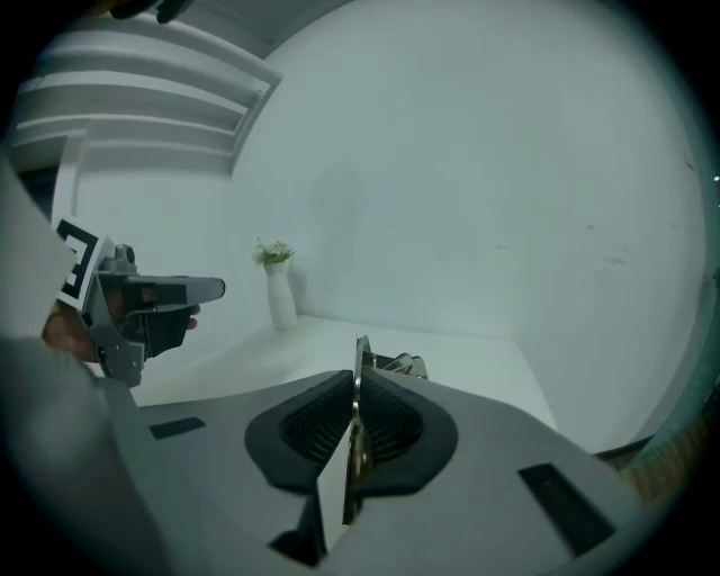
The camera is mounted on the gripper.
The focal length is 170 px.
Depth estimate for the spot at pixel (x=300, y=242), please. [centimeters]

63.6 centimeters

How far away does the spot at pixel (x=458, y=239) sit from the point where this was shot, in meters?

0.383 meters

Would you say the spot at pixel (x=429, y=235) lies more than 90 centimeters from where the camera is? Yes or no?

No

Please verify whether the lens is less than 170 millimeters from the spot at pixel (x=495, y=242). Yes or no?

No

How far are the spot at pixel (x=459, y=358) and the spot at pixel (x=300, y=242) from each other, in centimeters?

64.3 centimeters

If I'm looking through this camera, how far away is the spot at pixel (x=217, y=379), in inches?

12.1 inches

